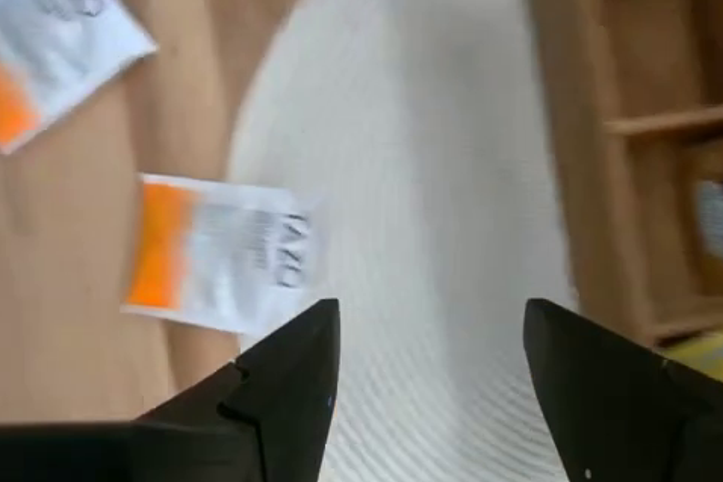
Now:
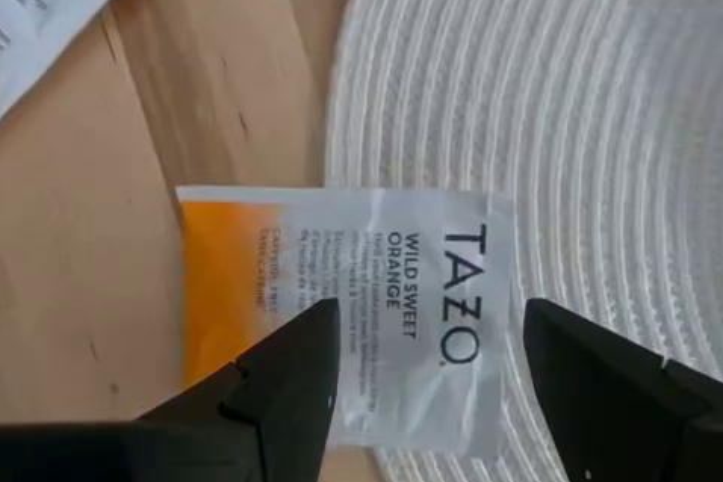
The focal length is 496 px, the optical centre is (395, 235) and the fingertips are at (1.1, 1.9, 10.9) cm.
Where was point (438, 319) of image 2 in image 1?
[277, 260]
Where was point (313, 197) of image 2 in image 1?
[219, 187]
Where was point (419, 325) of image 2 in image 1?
[266, 262]
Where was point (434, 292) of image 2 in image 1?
[276, 245]
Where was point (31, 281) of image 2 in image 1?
[46, 221]
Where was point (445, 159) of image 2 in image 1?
[290, 171]
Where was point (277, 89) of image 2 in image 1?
[206, 127]
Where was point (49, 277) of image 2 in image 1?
[58, 219]
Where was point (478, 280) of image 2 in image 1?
[303, 241]
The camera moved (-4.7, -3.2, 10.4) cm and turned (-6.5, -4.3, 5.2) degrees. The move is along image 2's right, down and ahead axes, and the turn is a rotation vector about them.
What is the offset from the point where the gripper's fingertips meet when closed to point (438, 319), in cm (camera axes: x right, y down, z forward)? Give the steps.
Same point in image 1: (277, 260)
Lens distortion: small
Corrected for the turn = (277, 260) rotated by (6.5, 4.3, -5.2) degrees = (316, 213)
Shift in x = 316 - 438 = -122 px
Pixels from centre = 316 - 395 = -79 px
Depth = (focal length * move right - pixels from centre * move ahead) / shift = (496 * (-4.7) - (-79) * 10.4) / (-122) = (-2331.2 - (-821.6)) / (-122) = -1509.6 / (-122) = 12.4 cm
Right of the camera = (x - centre x) * depth / focal length = (438 - 395) * 12.4 / 496 = 1.1 cm
Down from the camera = (y - centre y) * depth / focal length = (319 - 235) * 12.4 / 496 = 2.1 cm
Offset = (right, down, depth) - fingertips = (1.1, 2.1, 12.4) - (1.1, 1.9, 10.9) = (0.0, 0.2, 1.5) cm
Between the fingers? maybe
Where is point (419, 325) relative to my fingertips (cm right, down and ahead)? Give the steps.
Same point in image 1: (266, 262)
Lens distortion: small
Corrected for the turn = (266, 262) rotated by (6.5, 4.3, -5.2) degrees = (306, 215)
Shift in x = 306 - 419 = -113 px
Pixels from centre = 306 - 395 = -89 px
Depth = (focal length * move right - pixels from centre * move ahead) / shift = (496 * (-4.7) - (-89) * 10.4) / (-113) = (-2331.2 - (-925.6)) / (-113) = -1405.6 / (-113) = 12.4 cm
Right of the camera = (x - centre x) * depth / focal length = (419 - 395) * 12.4 / 496 = 0.6 cm
Down from the camera = (y - centre y) * depth / focal length = (325 - 235) * 12.4 / 496 = 2.2 cm
Offset = (right, down, depth) - fingertips = (0.6, 2.2, 12.4) - (1.1, 1.9, 10.9) = (-0.5, 0.3, 1.5) cm
Between the fingers? maybe
